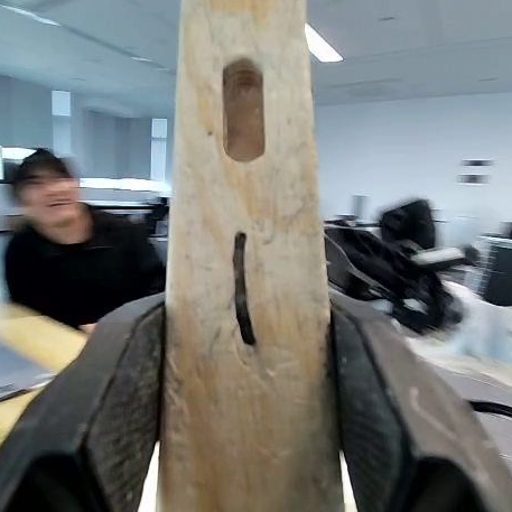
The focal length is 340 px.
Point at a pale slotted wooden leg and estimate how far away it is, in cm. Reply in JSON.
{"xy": [250, 444], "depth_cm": 7.6}
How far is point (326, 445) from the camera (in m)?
0.075
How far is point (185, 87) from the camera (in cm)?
8.6
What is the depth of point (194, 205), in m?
0.083
